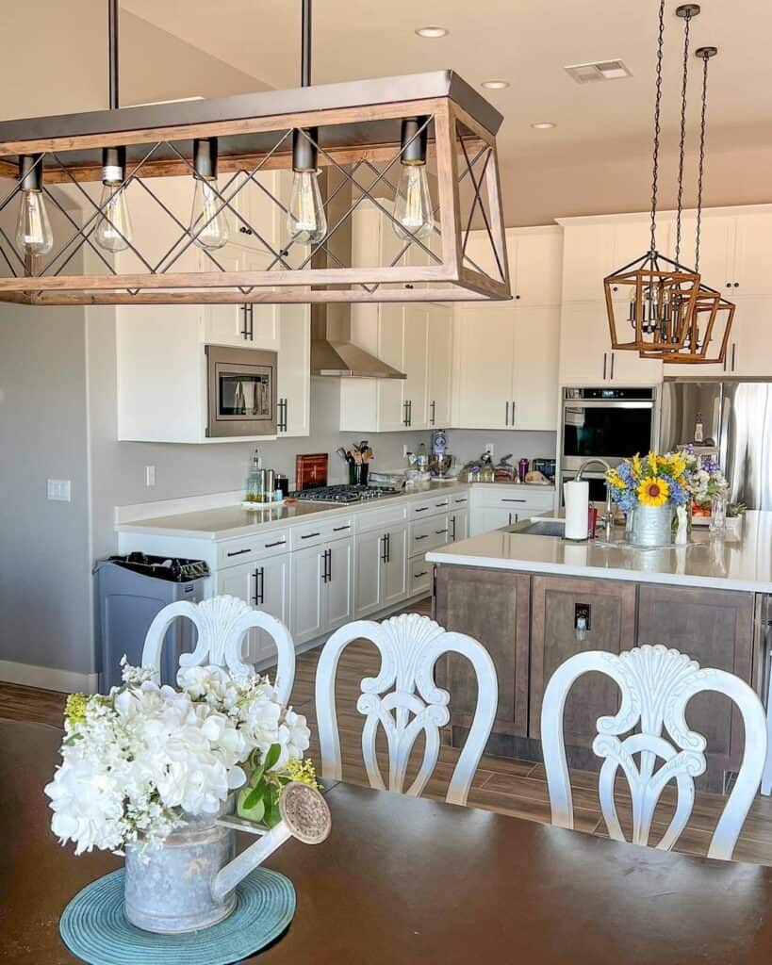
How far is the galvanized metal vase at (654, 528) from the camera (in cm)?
428.9
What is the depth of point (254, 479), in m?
5.97
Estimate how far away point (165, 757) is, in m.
1.24
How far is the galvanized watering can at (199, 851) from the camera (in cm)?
132.7
